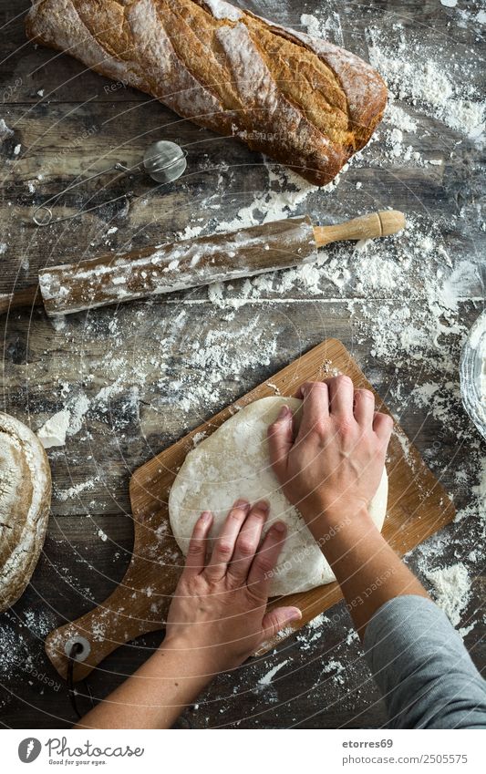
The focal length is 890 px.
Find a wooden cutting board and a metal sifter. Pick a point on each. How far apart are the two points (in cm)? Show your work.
Wooden cutting board: pixel (166, 557), depth ≈ 89.5 cm
Metal sifter: pixel (152, 163), depth ≈ 92.2 cm
Difference across the image ≈ 40.3 cm
Depth difference = 92.2 − 89.5 = 2.7 cm
Total distance = √(difference across the image² + depth difference²) = √(40.3² + 2.7²) = 40.4 cm
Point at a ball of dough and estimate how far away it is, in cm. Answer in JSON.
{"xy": [253, 482], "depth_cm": 86.6}
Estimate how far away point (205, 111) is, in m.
0.914
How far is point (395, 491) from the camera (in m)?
0.902
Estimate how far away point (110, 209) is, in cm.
94.4
